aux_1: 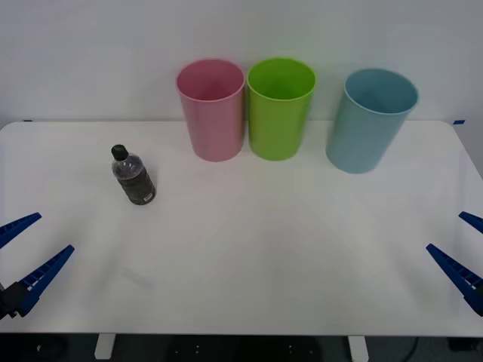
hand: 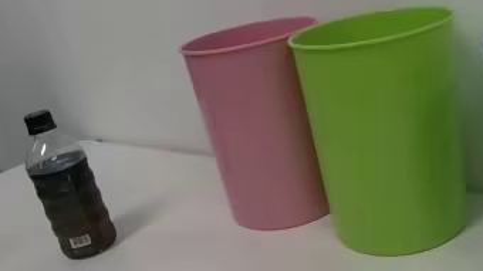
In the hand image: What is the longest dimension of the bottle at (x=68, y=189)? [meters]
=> 0.180 m
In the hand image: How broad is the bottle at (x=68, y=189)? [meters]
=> 0.065 m
